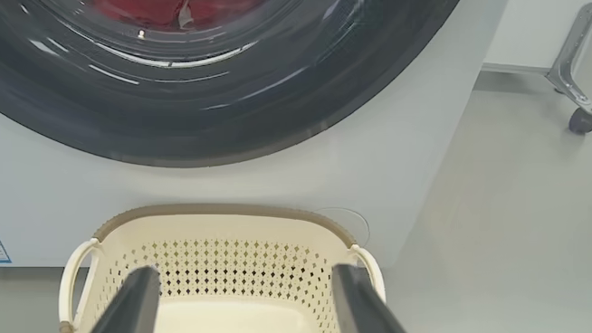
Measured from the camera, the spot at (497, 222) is 81 cm away.
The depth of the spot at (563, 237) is 80 cm.
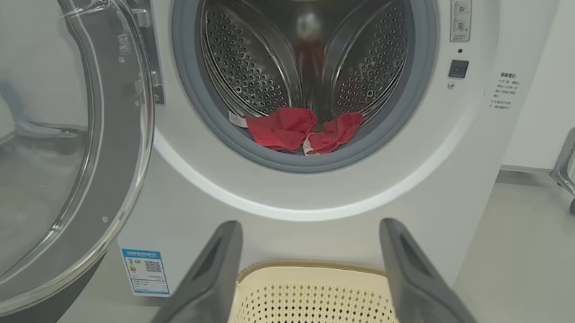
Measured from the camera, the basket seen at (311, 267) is 57 cm away.
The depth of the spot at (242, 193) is 55 cm.
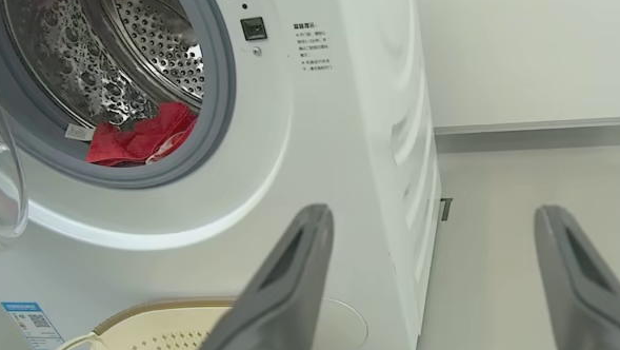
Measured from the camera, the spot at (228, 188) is 63 cm away.
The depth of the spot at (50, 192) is 71 cm.
